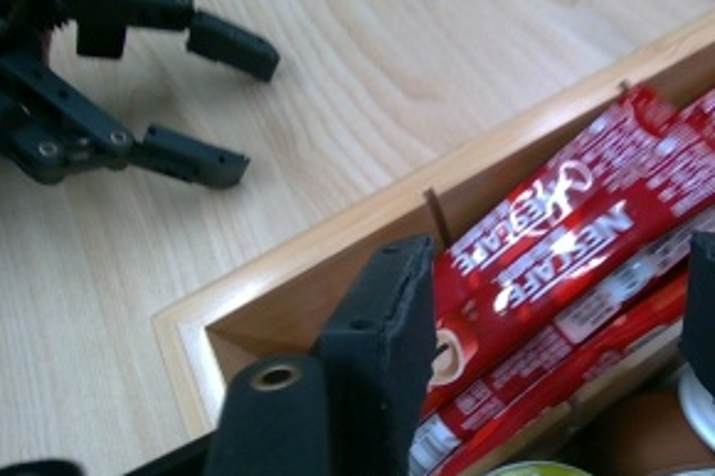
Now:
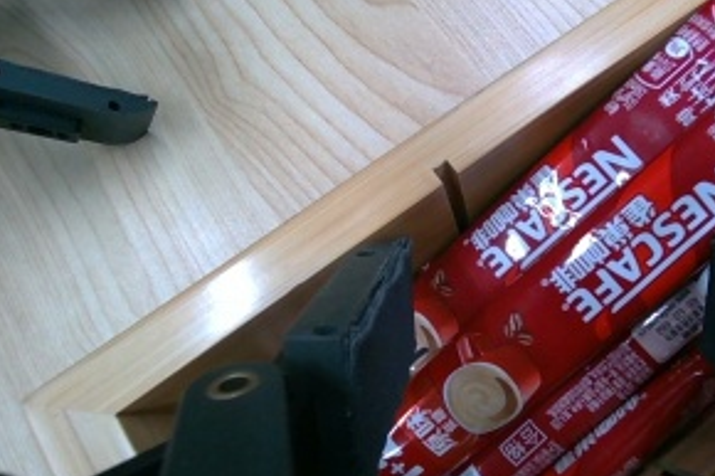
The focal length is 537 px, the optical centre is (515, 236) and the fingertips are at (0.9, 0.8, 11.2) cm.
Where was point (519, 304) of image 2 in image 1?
[474, 293]
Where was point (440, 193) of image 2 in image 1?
[426, 209]
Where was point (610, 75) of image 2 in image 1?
[550, 140]
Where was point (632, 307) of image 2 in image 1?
[545, 299]
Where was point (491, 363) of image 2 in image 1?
[449, 331]
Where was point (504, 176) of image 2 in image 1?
[476, 205]
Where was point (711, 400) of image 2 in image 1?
[605, 367]
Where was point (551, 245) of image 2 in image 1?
[500, 254]
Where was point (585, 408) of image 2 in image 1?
[519, 373]
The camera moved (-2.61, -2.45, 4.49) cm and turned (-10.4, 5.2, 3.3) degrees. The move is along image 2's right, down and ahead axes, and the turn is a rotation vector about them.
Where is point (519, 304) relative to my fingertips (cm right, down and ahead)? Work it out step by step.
Match in image 1: (474, 293)
Lens distortion: small
With the camera's turn undone = (474, 293) rotated by (10.4, -5.2, -3.3) degrees = (425, 199)
Disparity in y = 199 − 304 = -105 px
Pixels from centre = 199 − 236 = -37 px
Depth = (focal length × move down − pixels from centre × move ahead) ÷ disparity = (537 × (-2.45) − (-37) × 4.49) ÷ (-105) = (-1315.65 − (-166.13)) ÷ (-105) = -1149.52 ÷ (-105) = 10.9 cm
Right of the camera = (x − centre x) × depth ÷ focal length = (519 − 515) × 10.9 ÷ 537 = 0.1 cm
Down from the camera = (y − centre y) × depth ÷ focal length = (304 − 236) × 10.9 ÷ 537 = 1.4 cm
Offset = (right, down, depth) − fingertips = (0.1, 1.4, 10.9) − (0.9, 0.8, 11.2) = (-0.8, 0.6, -0.3) cm
Between the fingers? yes
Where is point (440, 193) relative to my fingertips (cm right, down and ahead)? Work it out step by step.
Match in image 1: (426, 209)
Lens distortion: small
With the camera's turn undone = (426, 209) rotated by (10.4, -5.2, -3.3) degrees = (368, 115)
Disparity in y = 115 − 193 = -78 px
Pixels from centre = 115 − 236 = -121 px
Depth = (focal length × move down − pixels from centre × move ahead) ÷ disparity = (537 × (-2.45) − (-121) × 4.49) ÷ (-78) = (-1315.65 − (-543.29)) ÷ (-78) = -772.36 ÷ (-78) = 9.9 cm
Right of the camera = (x − centre x) × depth ÷ focal length = (440 − 515) × 9.9 ÷ 537 = -1.4 cm
Down from the camera = (y − centre y) × depth ÷ focal length = (193 − 236) × 9.9 ÷ 537 = -0.8 cm
Offset = (right, down, depth) − fingertips = (-1.4, -0.8, 9.9) − (0.9, 0.8, 11.2) = (-2.3, -1.6, -1.3) cm
Between the fingers? no
